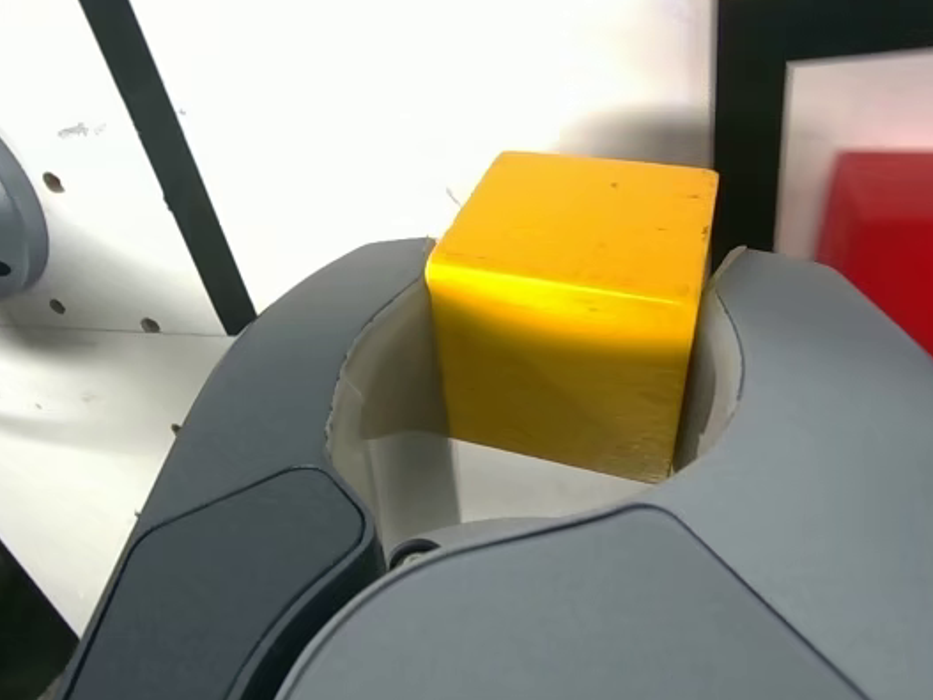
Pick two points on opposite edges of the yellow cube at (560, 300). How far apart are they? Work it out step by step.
Real size ~ 5.4 cm
Edges: (533, 456), (586, 158)
Apparent size = sqrt((586 - 533)**2 + (456 - 158)**2) = 303 px
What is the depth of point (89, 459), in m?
0.387
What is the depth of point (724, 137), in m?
0.184
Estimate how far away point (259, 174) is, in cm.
23.8
